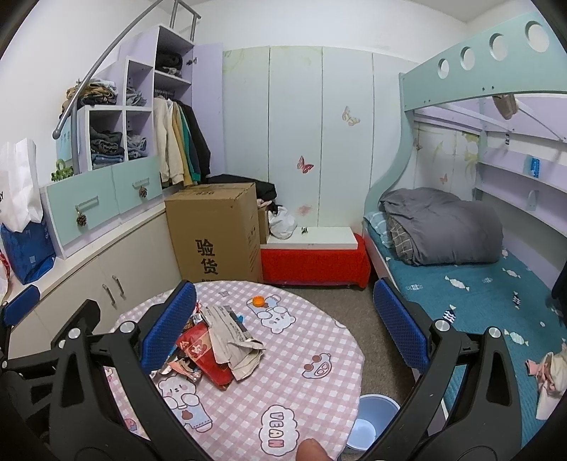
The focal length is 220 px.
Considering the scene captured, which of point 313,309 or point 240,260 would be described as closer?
point 313,309

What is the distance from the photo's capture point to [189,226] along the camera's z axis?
1081 millimetres

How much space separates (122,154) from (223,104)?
3.083 feet

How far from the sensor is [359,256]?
1446mm

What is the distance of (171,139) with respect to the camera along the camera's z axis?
43.89 inches

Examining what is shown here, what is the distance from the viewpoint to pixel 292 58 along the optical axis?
1.338 meters

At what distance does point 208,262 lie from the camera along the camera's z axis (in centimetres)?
115.2

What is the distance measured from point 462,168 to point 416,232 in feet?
3.489

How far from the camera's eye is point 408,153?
1474 mm

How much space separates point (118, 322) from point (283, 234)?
4.152ft

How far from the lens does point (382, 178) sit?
157.0 centimetres

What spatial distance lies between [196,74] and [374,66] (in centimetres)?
138.3

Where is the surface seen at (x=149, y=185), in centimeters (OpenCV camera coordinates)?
(-76.1, -18.2, 104.2)

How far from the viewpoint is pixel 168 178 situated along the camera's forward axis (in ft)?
3.853

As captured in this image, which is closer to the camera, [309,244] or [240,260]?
[240,260]

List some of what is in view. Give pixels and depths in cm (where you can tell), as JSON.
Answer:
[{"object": "bunk bed", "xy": [461, 284], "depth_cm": 86.1}, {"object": "light blue bin", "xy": [372, 422]}]

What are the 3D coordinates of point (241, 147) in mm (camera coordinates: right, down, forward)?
(-340, -552, 1614)

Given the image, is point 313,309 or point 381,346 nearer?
point 313,309
